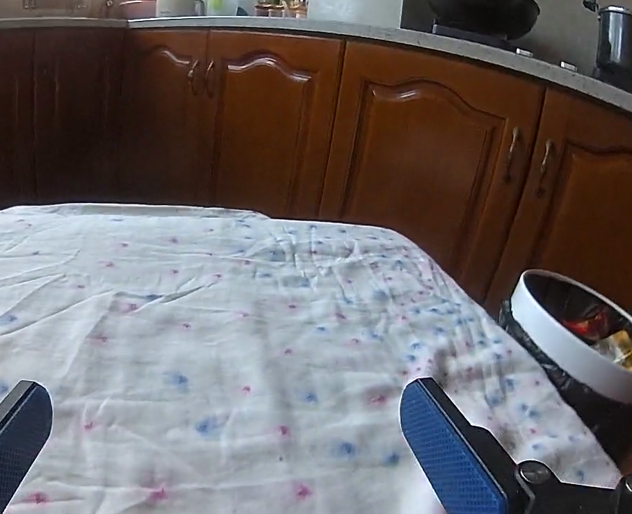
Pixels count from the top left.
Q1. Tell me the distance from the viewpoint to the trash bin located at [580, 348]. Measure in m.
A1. Approximately 0.299 meters

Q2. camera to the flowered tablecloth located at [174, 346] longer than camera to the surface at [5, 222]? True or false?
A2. False

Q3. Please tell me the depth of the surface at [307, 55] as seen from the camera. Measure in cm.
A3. Approximately 94.2 centimeters

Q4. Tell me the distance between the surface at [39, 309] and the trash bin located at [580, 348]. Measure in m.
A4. Approximately 0.424 meters

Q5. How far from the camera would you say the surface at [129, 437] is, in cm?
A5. Approximately 19.3 centimeters

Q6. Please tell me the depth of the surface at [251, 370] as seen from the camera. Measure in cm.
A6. Approximately 26.5 centimeters

